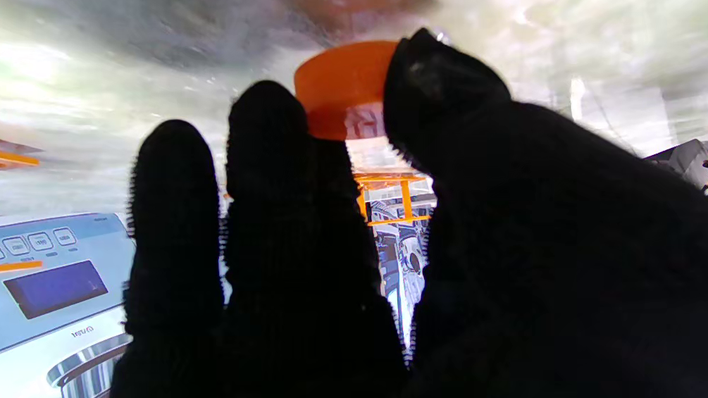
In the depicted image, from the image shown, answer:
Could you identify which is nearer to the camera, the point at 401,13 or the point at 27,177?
the point at 401,13

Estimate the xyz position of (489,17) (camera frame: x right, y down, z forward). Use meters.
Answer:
(0.036, -0.048, 0.099)

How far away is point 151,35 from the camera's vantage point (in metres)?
0.090

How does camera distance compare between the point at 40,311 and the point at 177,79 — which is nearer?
the point at 177,79

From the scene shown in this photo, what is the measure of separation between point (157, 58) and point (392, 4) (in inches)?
2.53

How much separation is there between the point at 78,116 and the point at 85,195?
0.241m

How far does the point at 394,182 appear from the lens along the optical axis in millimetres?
453

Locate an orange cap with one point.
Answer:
(341, 89)

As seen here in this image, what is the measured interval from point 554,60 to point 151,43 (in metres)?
0.129

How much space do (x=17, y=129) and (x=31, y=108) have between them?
3.0 cm

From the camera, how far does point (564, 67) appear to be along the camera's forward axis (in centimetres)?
14.5

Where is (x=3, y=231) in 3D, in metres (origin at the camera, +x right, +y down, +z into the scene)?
(-0.500, 0.046, 0.537)

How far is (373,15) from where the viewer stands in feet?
0.301

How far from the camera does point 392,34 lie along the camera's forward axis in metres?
0.102

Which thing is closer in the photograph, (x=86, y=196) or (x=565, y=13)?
(x=565, y=13)

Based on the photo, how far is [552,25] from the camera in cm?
10.8

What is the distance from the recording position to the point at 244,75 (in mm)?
119

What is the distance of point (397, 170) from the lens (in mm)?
394
